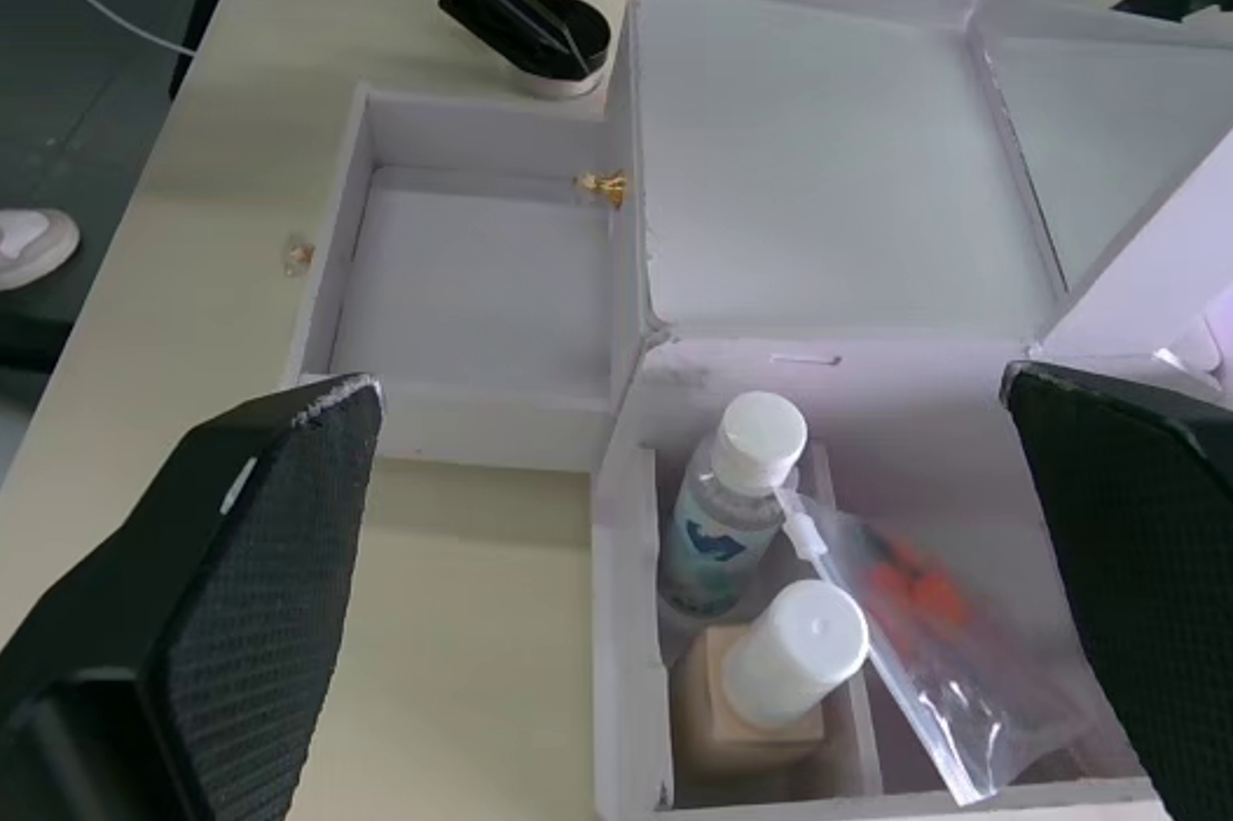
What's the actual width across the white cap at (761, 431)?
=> 2.1 centimeters
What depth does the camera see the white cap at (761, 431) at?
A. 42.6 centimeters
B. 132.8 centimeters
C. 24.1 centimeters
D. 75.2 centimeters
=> C.
